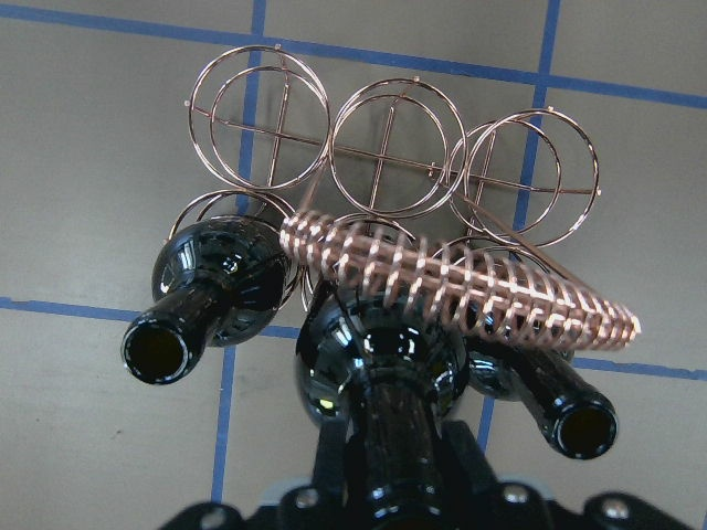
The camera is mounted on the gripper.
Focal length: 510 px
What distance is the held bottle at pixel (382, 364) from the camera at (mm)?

182mm

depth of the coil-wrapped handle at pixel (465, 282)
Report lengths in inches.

4.7in

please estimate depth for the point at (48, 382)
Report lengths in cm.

45.3cm

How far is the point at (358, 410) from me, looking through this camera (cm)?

16.5cm

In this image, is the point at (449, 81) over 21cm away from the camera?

yes

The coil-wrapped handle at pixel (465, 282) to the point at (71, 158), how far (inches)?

16.1in

